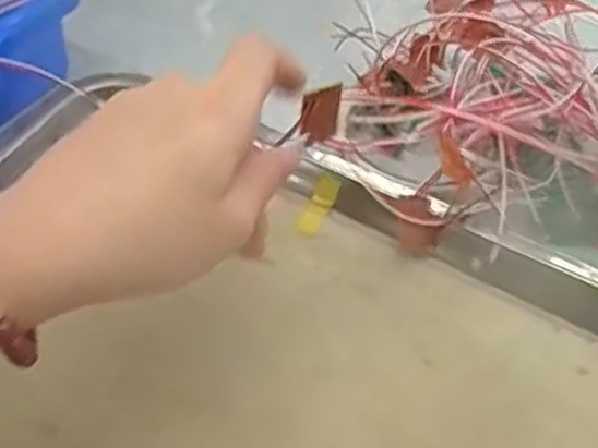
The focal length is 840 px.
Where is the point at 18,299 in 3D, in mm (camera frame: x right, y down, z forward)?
(-82, 22, 250)

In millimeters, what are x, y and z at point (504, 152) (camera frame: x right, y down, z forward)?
(103, -36, 415)

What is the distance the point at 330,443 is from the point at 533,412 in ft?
0.297

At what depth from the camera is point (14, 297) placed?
0.820 feet

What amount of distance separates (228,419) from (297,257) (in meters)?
0.092

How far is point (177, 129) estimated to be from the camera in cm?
27.3

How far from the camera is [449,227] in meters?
0.411

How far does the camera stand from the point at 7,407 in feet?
1.190

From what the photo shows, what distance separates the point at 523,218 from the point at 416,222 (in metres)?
0.055

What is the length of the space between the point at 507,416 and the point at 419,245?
9.5 centimetres

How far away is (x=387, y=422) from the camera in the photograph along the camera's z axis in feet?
1.172

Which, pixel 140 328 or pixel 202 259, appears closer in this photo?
pixel 202 259

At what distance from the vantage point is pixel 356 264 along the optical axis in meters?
0.417

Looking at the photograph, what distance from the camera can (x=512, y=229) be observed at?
41.1 cm

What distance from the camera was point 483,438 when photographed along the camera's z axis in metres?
0.353

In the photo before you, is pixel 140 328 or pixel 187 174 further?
pixel 140 328

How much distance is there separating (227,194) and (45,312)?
72 mm

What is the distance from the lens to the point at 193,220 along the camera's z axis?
281 mm

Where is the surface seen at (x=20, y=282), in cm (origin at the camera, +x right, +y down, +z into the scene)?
(-8.2, 1.7, 25.1)

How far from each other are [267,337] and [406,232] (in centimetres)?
8.6
